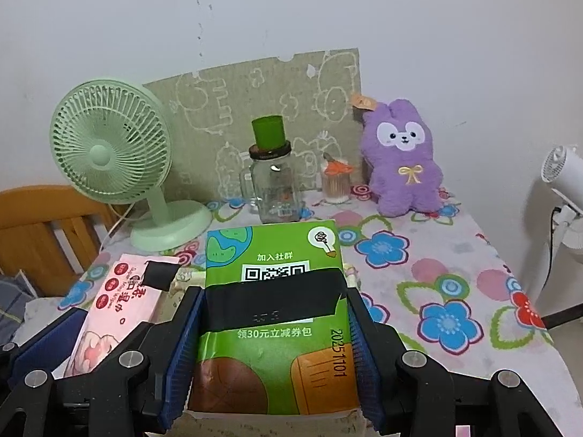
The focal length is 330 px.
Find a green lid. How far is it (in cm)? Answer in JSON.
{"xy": [269, 134], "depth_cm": 52.8}
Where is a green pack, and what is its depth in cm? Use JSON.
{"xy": [290, 368], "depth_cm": 8.9}
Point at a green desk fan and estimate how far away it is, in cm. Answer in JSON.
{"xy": [109, 126], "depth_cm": 43.5}
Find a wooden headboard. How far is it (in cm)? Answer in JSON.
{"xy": [5, 233], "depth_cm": 81.8}
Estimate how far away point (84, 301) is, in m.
0.481
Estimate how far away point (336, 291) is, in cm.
10.5
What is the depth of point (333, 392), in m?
0.083
